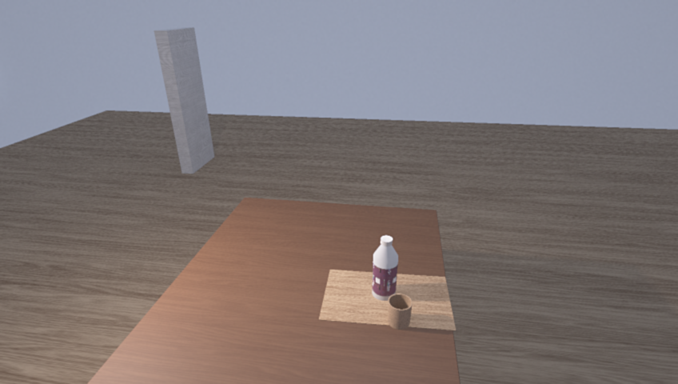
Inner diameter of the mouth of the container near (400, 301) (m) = 0.055
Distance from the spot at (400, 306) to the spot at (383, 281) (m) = 0.077
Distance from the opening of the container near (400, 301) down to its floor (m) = 0.061
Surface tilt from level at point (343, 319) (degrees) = 3
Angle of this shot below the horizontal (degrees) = 26
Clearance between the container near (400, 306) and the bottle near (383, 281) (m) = 0.049
